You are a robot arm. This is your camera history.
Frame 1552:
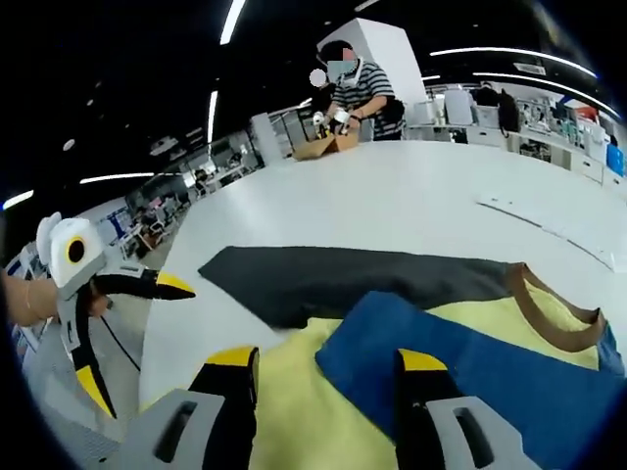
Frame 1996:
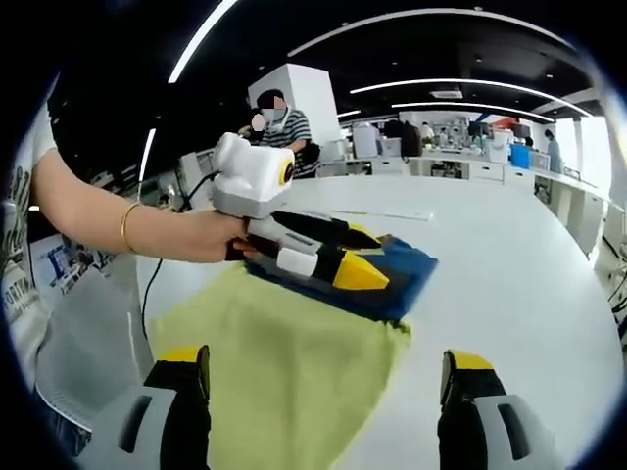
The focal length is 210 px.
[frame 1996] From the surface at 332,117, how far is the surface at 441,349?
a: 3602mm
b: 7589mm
a
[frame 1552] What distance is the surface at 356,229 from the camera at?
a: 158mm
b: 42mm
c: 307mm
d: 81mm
c
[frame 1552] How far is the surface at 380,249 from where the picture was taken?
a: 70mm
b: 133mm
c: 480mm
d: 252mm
d
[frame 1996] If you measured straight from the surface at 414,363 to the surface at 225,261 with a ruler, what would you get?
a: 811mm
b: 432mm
b
